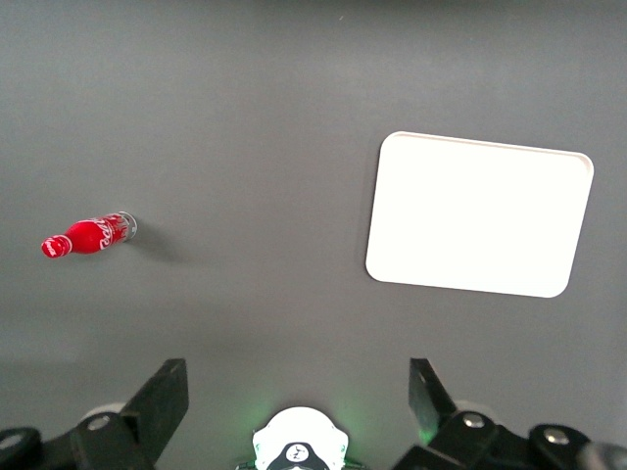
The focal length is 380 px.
Q1. Find the coke bottle. Give the pixel, then the depth in cm. Answer not visible if you can't see it.
A1. (88, 236), 53 centimetres

Q2. Does this frame include the whole tray? True or false?
A2. True

